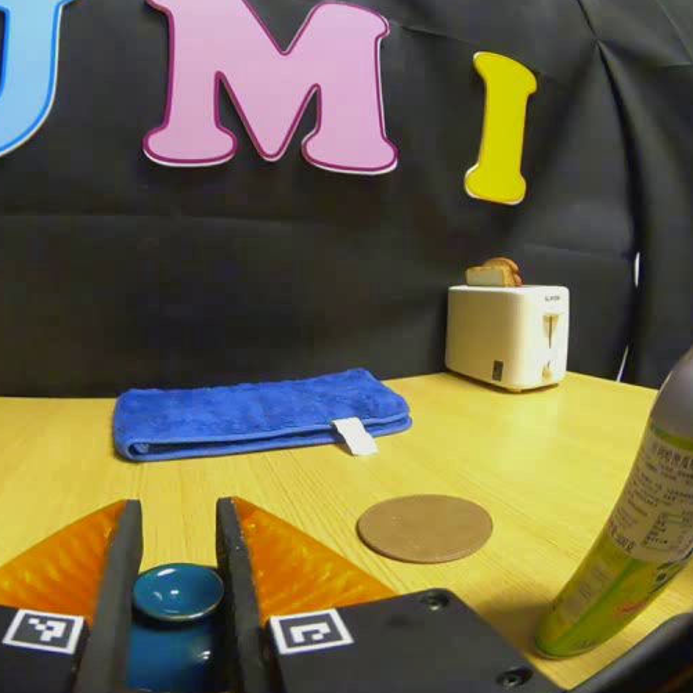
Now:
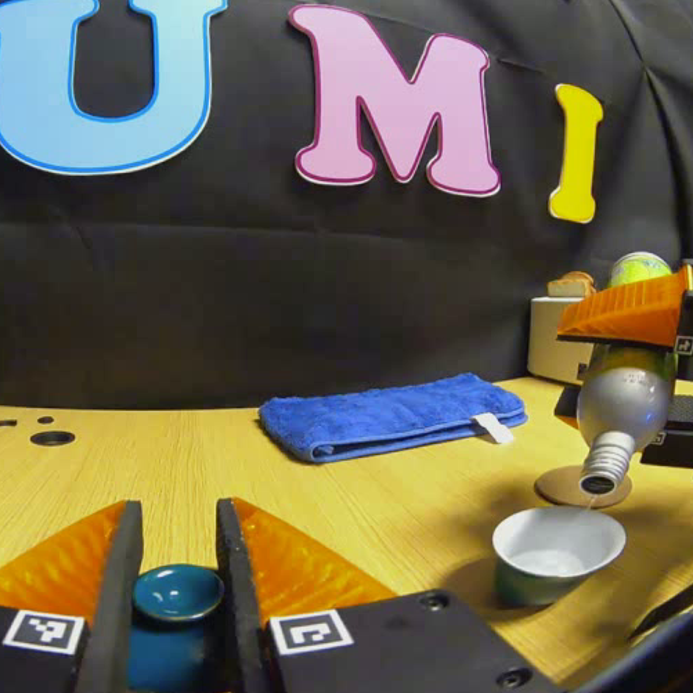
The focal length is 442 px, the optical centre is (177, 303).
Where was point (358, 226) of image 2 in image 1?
[221, 209]
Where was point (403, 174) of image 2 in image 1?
[270, 152]
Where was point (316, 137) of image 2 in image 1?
[167, 117]
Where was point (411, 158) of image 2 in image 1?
[281, 134]
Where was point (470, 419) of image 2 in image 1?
[330, 424]
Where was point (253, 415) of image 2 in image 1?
[112, 406]
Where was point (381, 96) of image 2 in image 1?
[246, 70]
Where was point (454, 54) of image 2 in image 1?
[343, 22]
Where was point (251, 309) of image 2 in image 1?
[104, 297]
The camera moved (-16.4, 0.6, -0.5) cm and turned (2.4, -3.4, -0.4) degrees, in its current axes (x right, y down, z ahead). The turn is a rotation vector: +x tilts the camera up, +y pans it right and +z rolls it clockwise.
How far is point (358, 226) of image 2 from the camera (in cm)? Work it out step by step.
Match in image 1: (221, 209)
Lens distortion: too large to triangulate
Depth ≈ 57.6 cm
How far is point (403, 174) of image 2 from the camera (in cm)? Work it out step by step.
Match in image 1: (270, 152)
Lens distortion: too large to triangulate
Depth ≈ 55.6 cm
